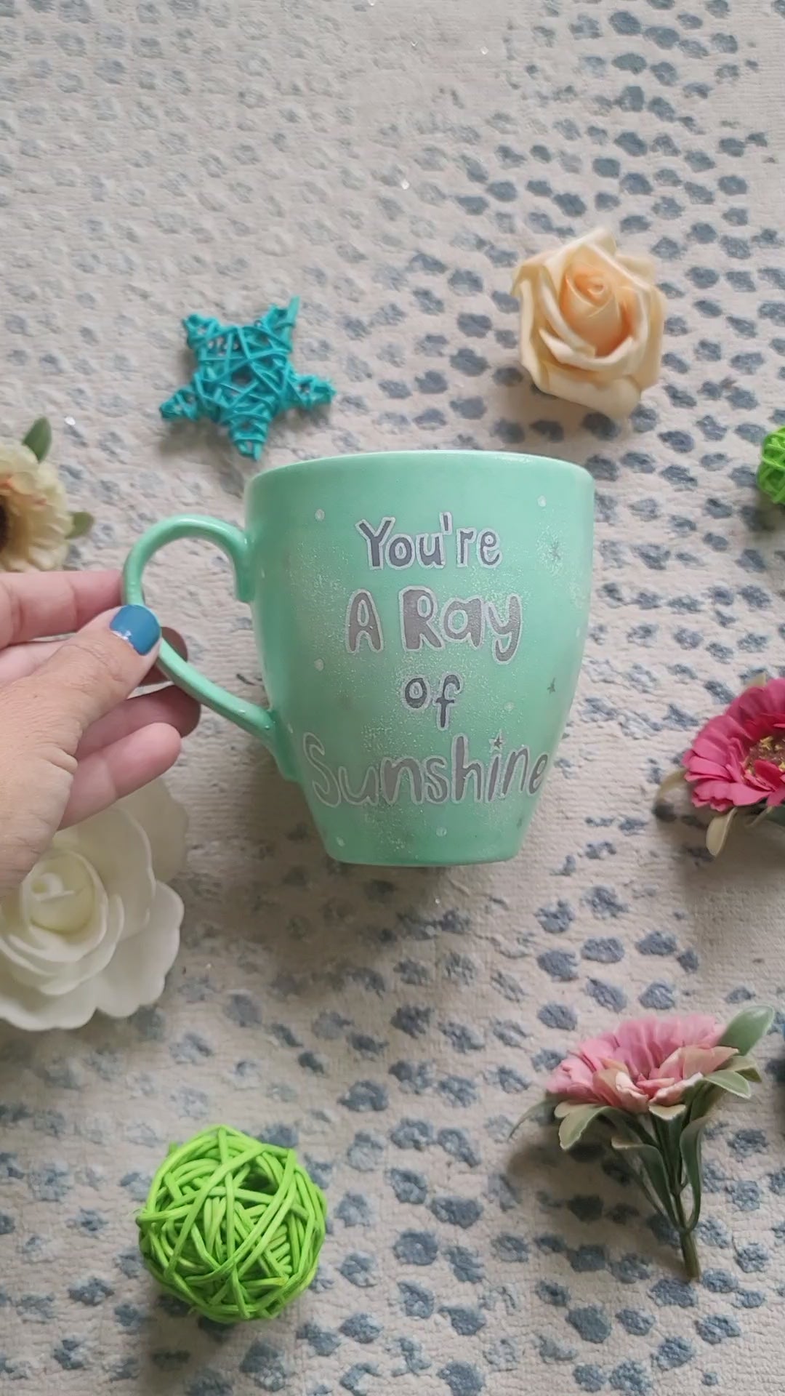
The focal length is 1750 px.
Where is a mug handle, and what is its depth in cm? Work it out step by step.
Location: (243, 592)
Endpoints: (171, 520), (277, 760)
Size in pixels = √((277 − 171)² + (760 − 520)²) = 262 px
Actual size ≈ 7.3 cm
Distance from the camera = focal length × actual size ÷ size in pixels = 1750 × 7.3 ÷ 262 = 48.8 cm
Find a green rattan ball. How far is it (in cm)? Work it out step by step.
Location: (232, 1226)
Endpoints: (193, 1138), (272, 1317)
Size in pixels = √((272 − 193)² + (1317 − 1138)²) = 196 px
Actual size ≈ 5.2 cm
Distance from the camera = focal length × actual size ÷ size in pixels = 1750 × 5.2 ÷ 196 = 46.4 cm
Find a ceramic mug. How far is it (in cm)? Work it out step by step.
Location: (410, 640)
Endpoints: (384, 455), (439, 861)
Size in pixels = √((439 − 384)² + (861 − 455)²) = 410 px
Actual size ≈ 10.8 cm
Distance from the camera = focal length × actual size ÷ size in pixels = 1750 × 10.8 ÷ 410 = 46.1 cm
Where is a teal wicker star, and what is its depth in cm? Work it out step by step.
Location: (245, 377)
Endpoints: (160, 411), (288, 359)
Size in pixels = √((288 − 160)² + (411 − 359)²) = 138 px
Actual size ≈ 4.2 cm
Distance from the camera = focal length × actual size ÷ size in pixels = 1750 × 4.2 ÷ 138 = 53.3 cm
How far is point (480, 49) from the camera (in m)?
0.560
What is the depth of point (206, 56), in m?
0.557
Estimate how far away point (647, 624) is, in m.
0.539
